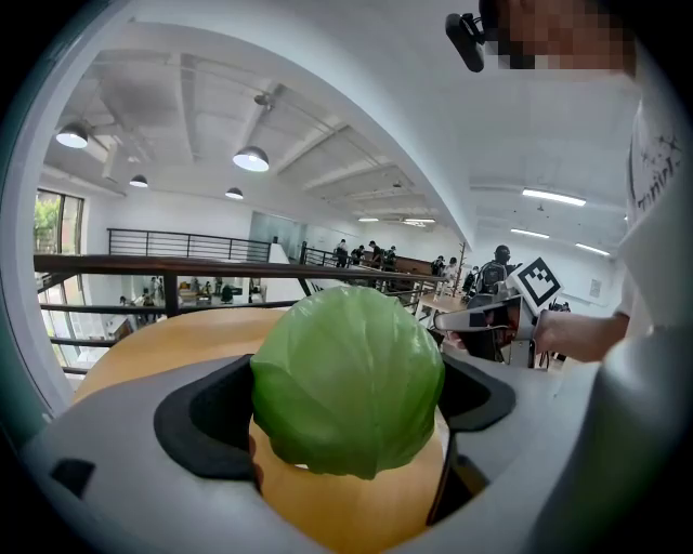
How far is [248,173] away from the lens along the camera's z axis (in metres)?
4.64

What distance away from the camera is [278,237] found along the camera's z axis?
21.402ft

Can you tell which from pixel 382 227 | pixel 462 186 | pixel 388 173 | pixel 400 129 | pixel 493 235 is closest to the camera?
pixel 400 129

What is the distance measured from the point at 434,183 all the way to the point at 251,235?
6135 mm

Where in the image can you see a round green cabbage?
[347,379]

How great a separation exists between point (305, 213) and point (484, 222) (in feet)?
23.55

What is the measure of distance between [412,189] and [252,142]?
4812 millimetres

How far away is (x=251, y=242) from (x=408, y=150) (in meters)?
5.94

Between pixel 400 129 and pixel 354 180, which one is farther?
pixel 354 180

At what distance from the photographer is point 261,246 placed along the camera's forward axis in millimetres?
5893

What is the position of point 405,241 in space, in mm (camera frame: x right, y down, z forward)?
(2449, -1335, 6541)

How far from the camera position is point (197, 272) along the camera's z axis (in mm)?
607

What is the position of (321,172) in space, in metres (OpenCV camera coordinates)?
(-0.876, -3.442, 4.996)

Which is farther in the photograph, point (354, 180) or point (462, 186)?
point (354, 180)

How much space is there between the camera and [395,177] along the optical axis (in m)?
4.19

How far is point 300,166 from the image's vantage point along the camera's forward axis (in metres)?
4.67

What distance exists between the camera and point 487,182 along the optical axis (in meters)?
2.97

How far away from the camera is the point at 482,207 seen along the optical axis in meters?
4.08
